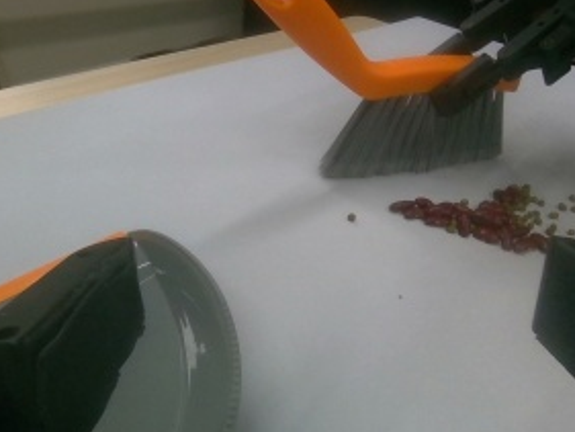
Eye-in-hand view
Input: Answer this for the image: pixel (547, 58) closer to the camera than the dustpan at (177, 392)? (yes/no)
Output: no
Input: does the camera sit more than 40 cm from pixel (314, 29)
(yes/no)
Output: no
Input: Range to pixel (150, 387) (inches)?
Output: 6.8 in
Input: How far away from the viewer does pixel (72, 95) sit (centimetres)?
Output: 40.4 cm
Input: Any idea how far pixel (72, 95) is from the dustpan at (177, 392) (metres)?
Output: 0.330 m
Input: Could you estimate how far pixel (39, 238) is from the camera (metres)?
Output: 0.235 m
